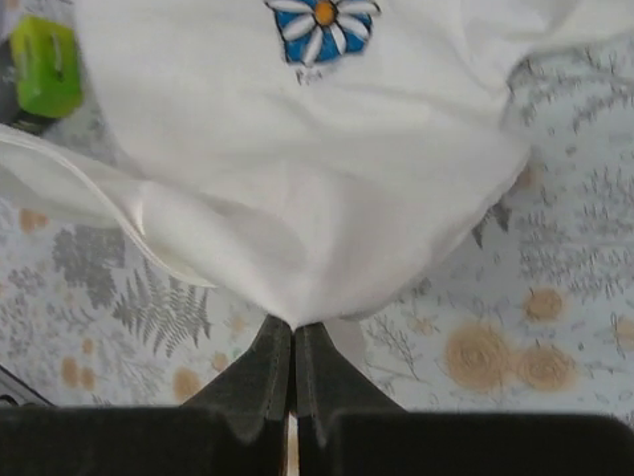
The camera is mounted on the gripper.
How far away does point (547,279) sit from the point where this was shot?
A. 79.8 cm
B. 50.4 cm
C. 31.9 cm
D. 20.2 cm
C
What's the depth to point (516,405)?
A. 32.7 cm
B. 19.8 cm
A
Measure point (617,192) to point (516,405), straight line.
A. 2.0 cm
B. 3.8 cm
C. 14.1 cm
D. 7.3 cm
C
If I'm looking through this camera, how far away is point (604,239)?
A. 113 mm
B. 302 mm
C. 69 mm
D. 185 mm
B
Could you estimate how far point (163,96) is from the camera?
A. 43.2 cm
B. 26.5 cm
A
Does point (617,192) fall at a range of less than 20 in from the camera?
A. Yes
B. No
A
